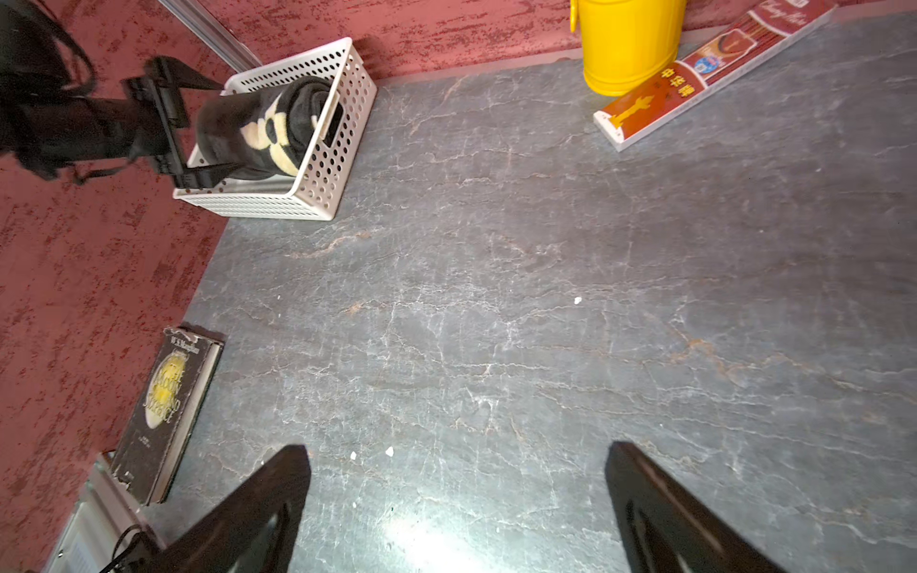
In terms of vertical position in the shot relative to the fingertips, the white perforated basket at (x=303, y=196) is further up.
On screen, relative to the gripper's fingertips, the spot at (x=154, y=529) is lower.
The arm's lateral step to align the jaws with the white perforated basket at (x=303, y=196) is 209 mm to the left.
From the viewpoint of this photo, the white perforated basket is 443 mm away.
